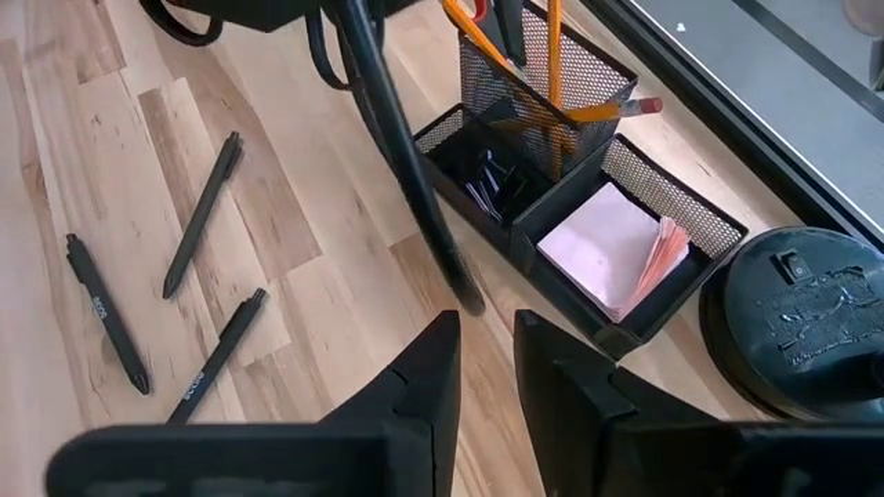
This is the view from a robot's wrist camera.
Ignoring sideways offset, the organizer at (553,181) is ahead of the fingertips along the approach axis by 20.3 cm.
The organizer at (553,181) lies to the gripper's right.
